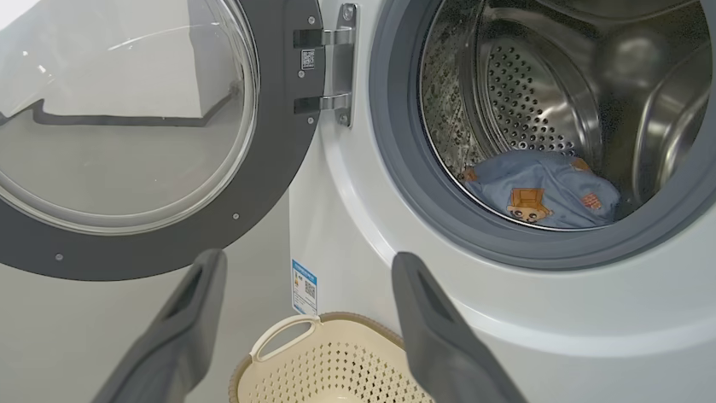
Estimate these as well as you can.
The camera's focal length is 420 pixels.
1. Camera distance of the surface at (678,45)?
That's 54.7 cm.
2. Estimate the distance between the camera and the surface at (298,67).
The camera is 44.3 cm from the surface at (298,67).
3. Distance between the surface at (632,277) and the surface at (298,67) please
Just about 35.5 cm.
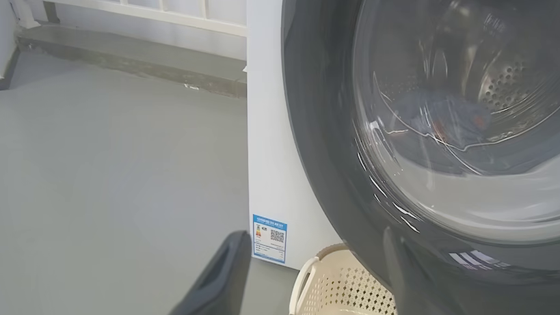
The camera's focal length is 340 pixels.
4. Camera distance of the surface at (130,290)?
That's 59.5 cm.
5. Estimate the distance between the camera and the surface at (300,54).
The camera is 39.0 cm from the surface at (300,54).
6. Distance between the surface at (130,290) and the surface at (25,146) please
Just about 61.5 cm.
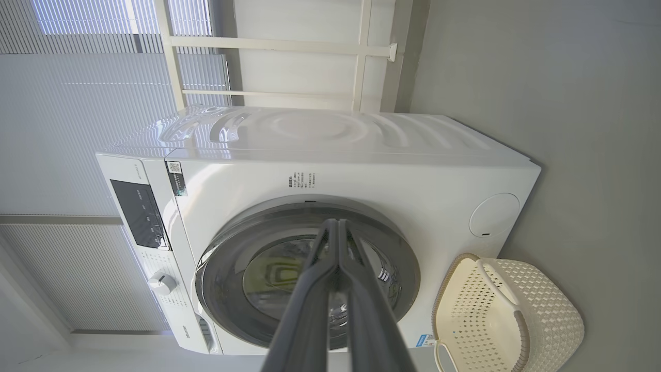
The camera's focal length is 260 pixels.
7. Camera distance of the surface at (439,173)?
That's 42.7 cm.
8. Estimate the distance between the camera and the surface at (67,232).
The camera is 137.6 cm from the surface at (67,232).
9. Distance between the surface at (387,210) and the surface at (524,76) please
Just about 39.0 cm.
